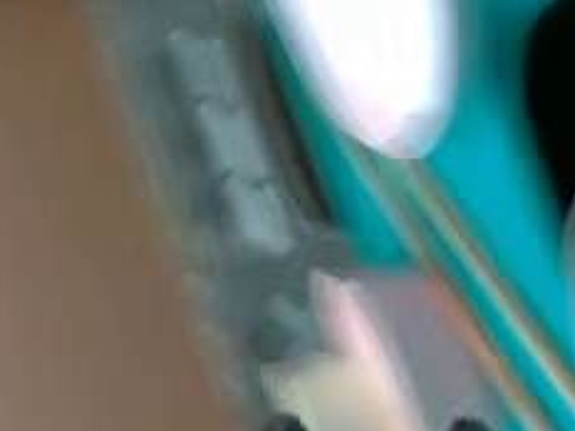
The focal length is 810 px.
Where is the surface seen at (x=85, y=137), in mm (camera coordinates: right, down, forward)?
(-263, -104, 1089)

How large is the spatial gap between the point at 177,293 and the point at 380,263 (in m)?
0.68

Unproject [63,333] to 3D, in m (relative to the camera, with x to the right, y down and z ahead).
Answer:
(-0.284, 0.150, 1.080)

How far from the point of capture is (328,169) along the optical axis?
1.626ft

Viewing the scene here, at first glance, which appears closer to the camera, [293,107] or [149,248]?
[293,107]

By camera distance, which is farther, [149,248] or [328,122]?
[149,248]

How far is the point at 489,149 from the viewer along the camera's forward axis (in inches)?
11.17

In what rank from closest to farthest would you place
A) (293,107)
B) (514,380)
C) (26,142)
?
(514,380), (293,107), (26,142)

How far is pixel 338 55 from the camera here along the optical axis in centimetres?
37.8

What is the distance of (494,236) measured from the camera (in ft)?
1.00

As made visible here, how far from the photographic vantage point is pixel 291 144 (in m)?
0.55

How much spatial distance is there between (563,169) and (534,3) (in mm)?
60

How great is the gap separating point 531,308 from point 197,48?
0.33 m

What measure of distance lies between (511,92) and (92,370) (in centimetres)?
91.9

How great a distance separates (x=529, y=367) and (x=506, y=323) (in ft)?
0.06

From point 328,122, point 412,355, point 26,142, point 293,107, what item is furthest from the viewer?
point 26,142

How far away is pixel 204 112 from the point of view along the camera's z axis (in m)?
0.54

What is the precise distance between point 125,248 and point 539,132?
94.8cm

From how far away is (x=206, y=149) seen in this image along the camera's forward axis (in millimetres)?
539

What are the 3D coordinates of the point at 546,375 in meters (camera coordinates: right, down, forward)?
(0.099, 0.061, 0.303)

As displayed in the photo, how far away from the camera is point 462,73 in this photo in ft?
0.92

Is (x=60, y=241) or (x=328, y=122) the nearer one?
(x=328, y=122)

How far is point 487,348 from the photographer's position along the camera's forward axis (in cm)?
35.0
